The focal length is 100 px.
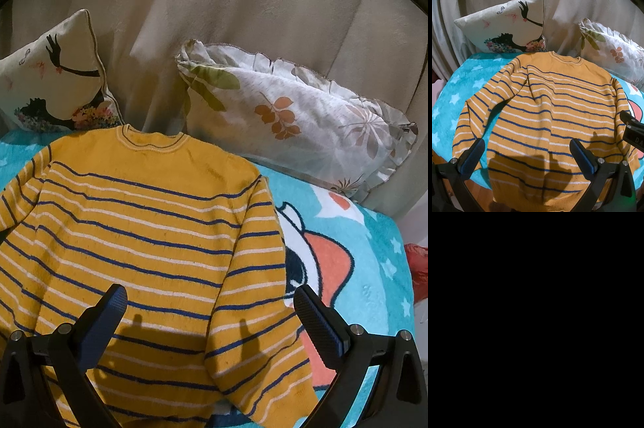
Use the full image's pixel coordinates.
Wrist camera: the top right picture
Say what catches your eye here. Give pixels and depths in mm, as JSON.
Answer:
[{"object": "turquoise star blanket", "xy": [447, 101], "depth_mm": 260}, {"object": "small mustard-yellow sweater", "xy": [544, 106], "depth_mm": 223}]

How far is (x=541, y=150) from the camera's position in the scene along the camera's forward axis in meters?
0.18

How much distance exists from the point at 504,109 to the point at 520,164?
0.14 metres

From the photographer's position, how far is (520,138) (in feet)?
0.69

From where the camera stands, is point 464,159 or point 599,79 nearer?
point 464,159

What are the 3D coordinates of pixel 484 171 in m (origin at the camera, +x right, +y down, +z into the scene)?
(-0.117, 0.149, 0.167)

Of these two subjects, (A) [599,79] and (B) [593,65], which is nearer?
(A) [599,79]

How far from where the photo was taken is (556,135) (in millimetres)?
215

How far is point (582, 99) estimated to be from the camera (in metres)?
0.27

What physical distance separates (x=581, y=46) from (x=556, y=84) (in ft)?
0.77

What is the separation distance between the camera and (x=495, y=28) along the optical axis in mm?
251

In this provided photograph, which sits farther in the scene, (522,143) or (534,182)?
(522,143)

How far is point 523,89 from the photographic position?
0.935ft

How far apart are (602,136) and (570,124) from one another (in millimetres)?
101

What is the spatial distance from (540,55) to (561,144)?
1.091 feet

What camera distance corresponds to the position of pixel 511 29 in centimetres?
26.5

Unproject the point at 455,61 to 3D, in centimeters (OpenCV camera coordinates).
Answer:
(-51.8, -29.7, 43.1)

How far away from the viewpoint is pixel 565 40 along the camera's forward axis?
0.37 metres
